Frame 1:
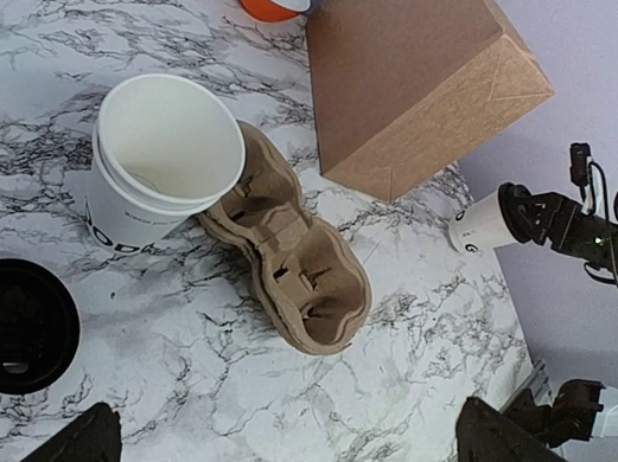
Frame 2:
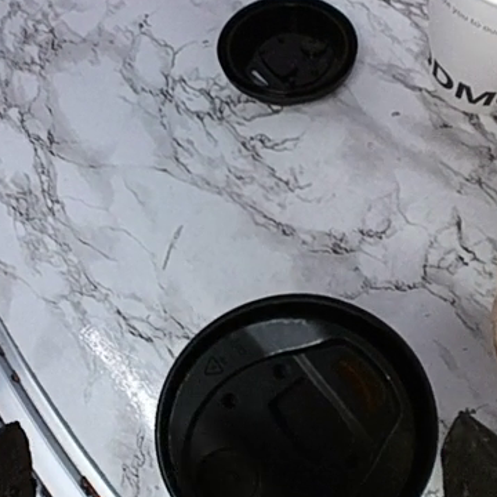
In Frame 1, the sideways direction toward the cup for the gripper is left.
